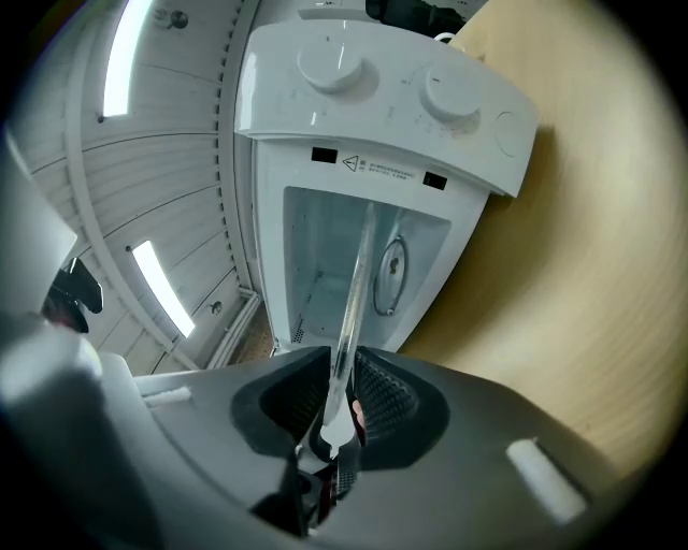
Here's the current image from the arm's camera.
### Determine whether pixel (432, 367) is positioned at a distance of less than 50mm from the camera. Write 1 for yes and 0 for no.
0

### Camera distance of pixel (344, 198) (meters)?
The camera is separated from pixel (344, 198) by 0.382m.

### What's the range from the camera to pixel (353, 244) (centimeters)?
Pixel (353, 244) lies at roughly 44.9cm from the camera.

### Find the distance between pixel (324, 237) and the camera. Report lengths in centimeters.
Relative to the camera, pixel (324, 237) sits at a depth of 44.1cm.

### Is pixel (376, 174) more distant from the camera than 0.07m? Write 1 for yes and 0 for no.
1

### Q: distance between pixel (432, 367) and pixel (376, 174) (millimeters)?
Taking depth into account, pixel (432, 367) and pixel (376, 174) are 145mm apart.

